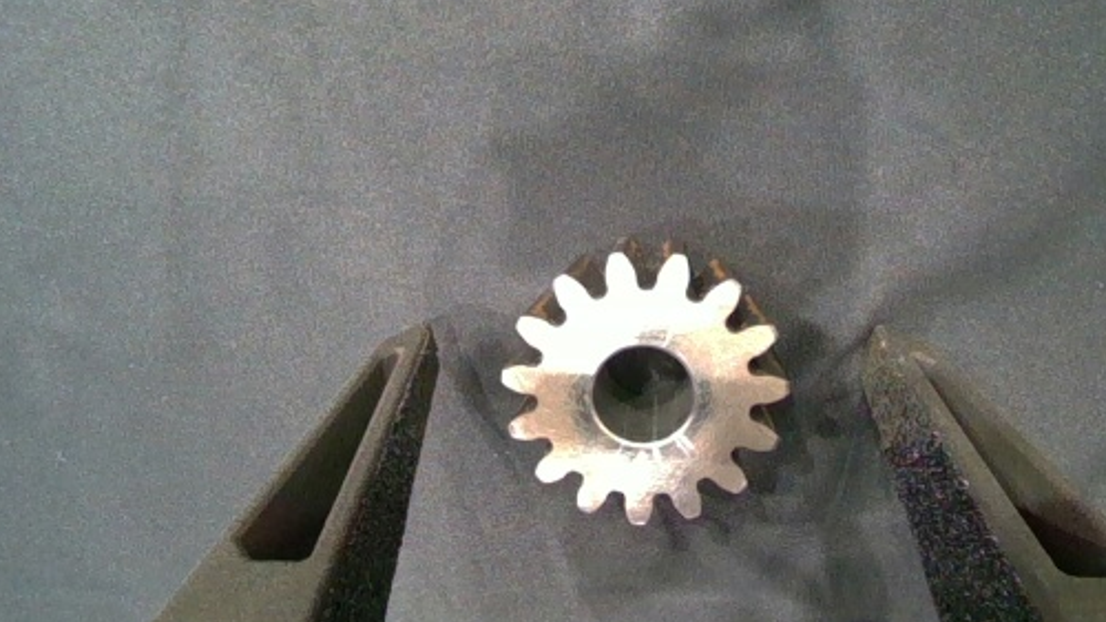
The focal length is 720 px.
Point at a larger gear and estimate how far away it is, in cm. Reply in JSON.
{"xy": [644, 386], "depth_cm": 11.5}
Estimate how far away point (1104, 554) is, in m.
0.078
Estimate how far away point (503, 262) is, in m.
0.119
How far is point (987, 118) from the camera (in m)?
0.105
